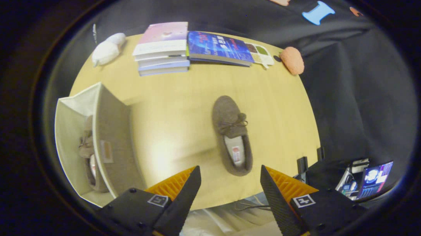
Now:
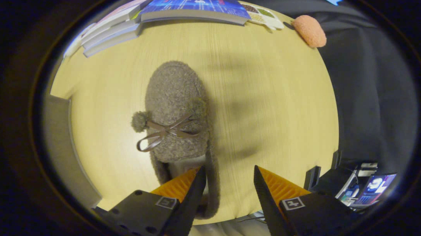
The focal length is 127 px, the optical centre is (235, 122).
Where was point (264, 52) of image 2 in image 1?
[262, 85]
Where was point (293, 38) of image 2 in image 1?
[280, 70]
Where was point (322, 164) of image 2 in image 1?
[308, 155]
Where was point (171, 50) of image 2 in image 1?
[212, 84]
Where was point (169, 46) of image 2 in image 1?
[211, 81]
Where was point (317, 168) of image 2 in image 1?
[304, 157]
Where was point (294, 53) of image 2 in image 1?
[281, 83]
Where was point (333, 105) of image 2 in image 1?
[311, 115]
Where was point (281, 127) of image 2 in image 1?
[275, 129]
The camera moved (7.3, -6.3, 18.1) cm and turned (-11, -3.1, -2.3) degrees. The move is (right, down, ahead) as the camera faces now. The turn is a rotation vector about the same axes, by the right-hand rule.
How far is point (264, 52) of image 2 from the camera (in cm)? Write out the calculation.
Match in image 1: (262, 85)
Lens distortion: too large to triangulate
Depth ≈ 25.7 cm
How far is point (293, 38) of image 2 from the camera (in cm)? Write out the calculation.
Match in image 1: (280, 70)
Lens distortion: too large to triangulate
Depth ≈ 31.6 cm
